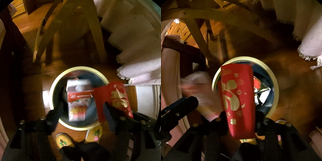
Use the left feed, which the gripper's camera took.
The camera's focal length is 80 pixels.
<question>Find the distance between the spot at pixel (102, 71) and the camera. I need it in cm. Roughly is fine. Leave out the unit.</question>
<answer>55</answer>
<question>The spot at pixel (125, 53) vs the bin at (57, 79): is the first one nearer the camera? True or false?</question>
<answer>false</answer>
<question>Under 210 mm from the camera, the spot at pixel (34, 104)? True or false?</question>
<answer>false</answer>
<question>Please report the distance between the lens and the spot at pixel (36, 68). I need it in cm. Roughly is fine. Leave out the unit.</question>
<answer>47</answer>
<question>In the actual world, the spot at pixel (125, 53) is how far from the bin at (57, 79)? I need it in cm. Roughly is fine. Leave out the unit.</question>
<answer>45</answer>
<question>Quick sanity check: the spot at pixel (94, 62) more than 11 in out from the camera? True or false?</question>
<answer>true</answer>
